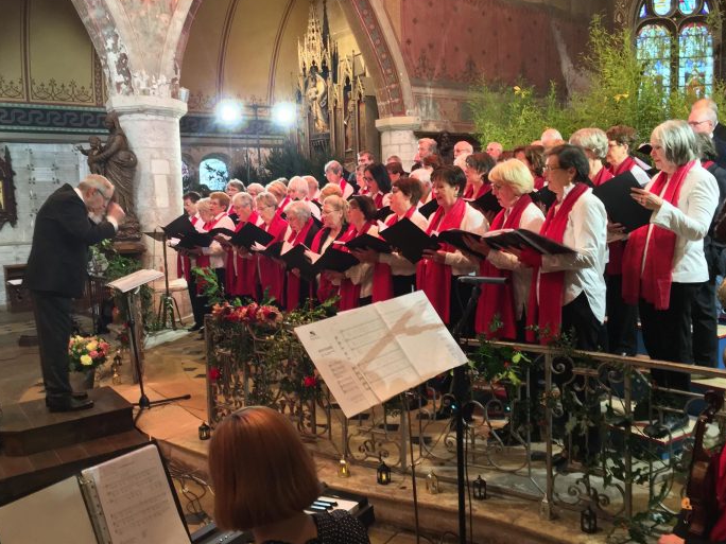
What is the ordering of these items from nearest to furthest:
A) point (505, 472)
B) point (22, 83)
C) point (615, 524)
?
point (615, 524) < point (505, 472) < point (22, 83)

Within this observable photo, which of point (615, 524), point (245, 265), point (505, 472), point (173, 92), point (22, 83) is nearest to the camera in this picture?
point (615, 524)

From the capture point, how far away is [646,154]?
598 centimetres

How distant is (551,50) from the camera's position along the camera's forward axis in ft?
47.1

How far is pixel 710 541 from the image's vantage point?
2107 millimetres

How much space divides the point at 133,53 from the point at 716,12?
408 inches

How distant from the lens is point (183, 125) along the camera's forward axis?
14200 millimetres

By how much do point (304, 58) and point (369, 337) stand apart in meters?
12.9

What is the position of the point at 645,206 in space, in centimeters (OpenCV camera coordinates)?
(141, -33, 365)

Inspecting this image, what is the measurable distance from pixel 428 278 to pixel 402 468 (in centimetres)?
138

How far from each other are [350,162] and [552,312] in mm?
9798

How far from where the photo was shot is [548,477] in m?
3.39

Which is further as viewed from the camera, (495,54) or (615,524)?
(495,54)

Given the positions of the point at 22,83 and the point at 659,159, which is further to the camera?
the point at 22,83

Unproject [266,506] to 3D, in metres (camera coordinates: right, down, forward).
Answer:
(-0.22, 0.55, 1.71)

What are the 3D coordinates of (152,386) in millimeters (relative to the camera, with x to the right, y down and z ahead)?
(-1869, 1017, 6517)

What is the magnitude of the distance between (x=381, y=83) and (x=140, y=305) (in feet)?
20.7

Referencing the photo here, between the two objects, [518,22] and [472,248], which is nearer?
[472,248]

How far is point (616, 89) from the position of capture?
7888 mm

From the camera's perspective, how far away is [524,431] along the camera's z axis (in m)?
3.85

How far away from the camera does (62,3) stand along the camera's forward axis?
12.9 metres

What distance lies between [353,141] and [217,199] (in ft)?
18.8

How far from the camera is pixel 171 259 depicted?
9855 mm
